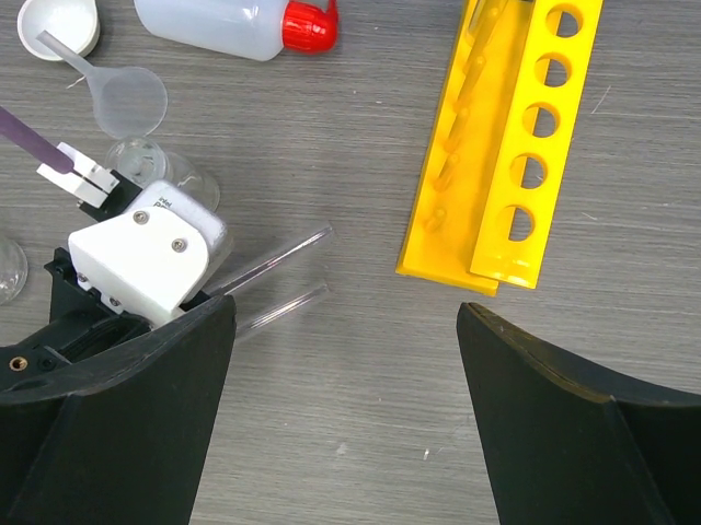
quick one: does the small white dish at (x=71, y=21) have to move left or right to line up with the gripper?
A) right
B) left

A) right

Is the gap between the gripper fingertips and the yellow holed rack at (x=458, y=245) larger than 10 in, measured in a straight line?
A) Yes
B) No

B) No

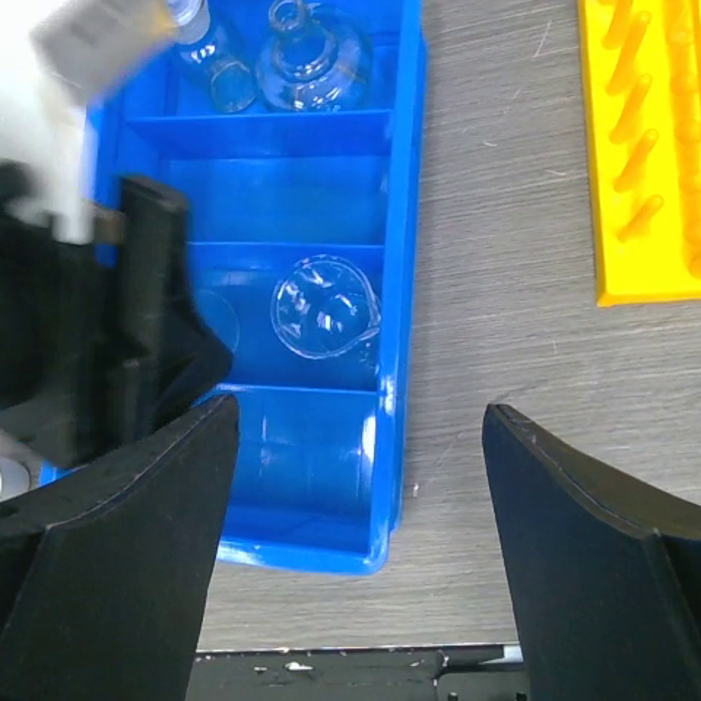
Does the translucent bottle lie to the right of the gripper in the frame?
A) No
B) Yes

A) No

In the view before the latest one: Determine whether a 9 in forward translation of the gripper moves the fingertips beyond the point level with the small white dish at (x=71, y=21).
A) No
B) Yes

A) No

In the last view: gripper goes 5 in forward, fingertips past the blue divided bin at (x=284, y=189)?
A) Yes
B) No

B) No

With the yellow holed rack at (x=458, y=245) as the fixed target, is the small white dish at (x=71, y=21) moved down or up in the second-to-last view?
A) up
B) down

B) down

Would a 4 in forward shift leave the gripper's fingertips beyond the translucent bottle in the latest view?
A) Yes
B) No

B) No

